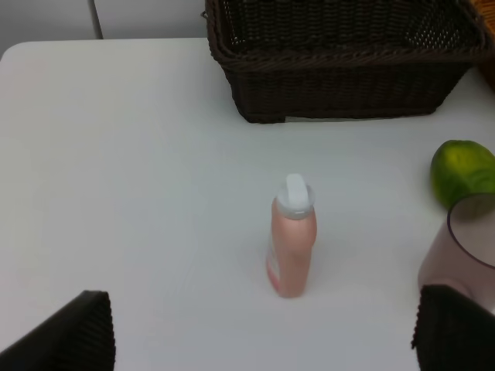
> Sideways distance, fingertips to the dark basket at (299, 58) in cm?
4.5 to the right
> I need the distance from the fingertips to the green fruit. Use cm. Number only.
37.0
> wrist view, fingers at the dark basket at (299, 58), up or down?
up
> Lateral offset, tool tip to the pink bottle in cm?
2.8 to the right
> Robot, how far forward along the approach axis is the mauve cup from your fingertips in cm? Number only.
18.4
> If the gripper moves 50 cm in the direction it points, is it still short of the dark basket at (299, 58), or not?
nope
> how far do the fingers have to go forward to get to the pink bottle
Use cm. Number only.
19.7
